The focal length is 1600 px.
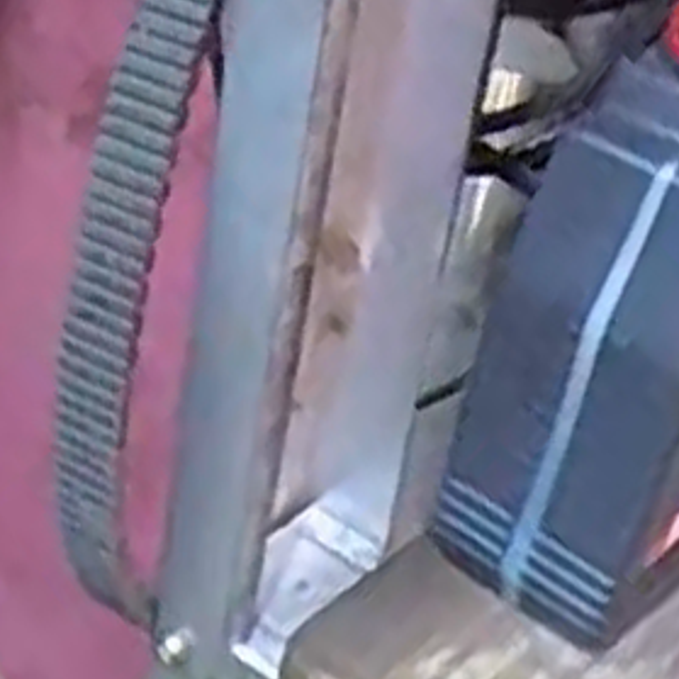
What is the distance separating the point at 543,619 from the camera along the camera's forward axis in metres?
0.477

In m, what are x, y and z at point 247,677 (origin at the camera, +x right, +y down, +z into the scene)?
(-0.028, 0.099, 0.479)

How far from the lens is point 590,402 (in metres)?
0.437

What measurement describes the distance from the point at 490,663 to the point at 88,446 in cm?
12.8

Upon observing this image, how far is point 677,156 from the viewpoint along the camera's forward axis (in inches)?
16.20

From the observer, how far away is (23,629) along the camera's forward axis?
173.1cm

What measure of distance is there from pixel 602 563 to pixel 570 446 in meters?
0.033

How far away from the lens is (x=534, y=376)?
1.490 ft

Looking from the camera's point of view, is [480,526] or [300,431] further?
[300,431]

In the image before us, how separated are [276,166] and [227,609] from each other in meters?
0.142

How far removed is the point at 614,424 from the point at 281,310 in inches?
3.70

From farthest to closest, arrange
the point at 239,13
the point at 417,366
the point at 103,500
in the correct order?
1. the point at 417,366
2. the point at 103,500
3. the point at 239,13

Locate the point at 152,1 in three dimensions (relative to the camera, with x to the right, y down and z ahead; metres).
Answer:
(-0.046, -0.084, 0.393)

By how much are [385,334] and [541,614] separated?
0.308ft

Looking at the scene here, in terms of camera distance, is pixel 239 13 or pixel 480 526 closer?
pixel 239 13

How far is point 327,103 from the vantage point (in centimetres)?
38.9

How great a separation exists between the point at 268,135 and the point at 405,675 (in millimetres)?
157

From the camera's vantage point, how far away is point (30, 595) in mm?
1714

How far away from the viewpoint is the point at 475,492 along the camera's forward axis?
1.562 ft

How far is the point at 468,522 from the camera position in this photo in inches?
18.86

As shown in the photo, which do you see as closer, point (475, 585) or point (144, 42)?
point (144, 42)

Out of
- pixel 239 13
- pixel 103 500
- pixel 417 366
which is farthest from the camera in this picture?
pixel 417 366

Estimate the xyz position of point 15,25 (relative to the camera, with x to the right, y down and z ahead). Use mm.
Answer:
(-263, -255, 1277)
